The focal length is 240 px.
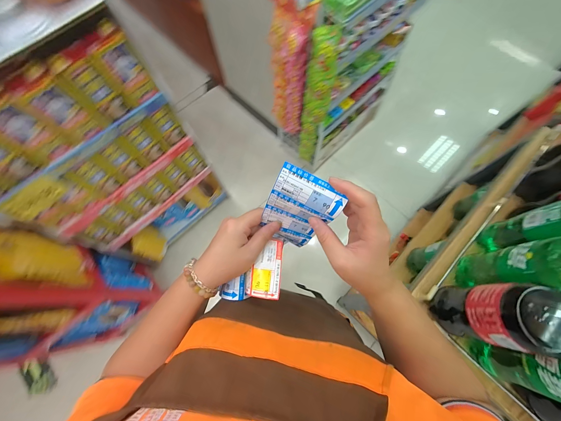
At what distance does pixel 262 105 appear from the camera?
1.697 meters

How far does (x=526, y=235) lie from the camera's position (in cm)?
48.0

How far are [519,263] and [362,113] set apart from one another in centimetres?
124.8

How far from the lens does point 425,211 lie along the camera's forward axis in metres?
1.336

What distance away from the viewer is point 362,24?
84.5 cm

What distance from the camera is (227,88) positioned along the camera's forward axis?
1708mm

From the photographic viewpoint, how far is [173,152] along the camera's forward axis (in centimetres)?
95.9

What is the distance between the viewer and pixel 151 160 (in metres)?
0.912

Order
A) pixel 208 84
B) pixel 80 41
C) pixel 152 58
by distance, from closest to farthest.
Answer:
pixel 80 41, pixel 152 58, pixel 208 84

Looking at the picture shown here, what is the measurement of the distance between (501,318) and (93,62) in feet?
3.216

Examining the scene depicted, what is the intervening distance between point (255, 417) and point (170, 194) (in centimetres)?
106.4

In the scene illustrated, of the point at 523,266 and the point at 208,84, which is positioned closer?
the point at 523,266

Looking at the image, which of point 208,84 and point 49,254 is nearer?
point 49,254

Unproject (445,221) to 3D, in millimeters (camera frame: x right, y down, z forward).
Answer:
(687, 45, 994)

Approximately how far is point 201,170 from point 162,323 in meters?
0.919

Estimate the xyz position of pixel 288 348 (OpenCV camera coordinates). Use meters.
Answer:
(0.008, 0.150, 0.261)

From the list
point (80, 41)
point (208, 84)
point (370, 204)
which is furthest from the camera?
point (208, 84)

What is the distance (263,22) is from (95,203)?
4.182 feet

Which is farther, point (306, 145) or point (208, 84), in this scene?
point (208, 84)

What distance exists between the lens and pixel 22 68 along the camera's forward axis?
1.705ft

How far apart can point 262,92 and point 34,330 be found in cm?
161.4

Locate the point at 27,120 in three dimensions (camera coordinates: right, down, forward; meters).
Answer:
(-0.613, -0.219, 0.579)

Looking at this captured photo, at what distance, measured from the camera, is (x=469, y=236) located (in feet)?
2.008
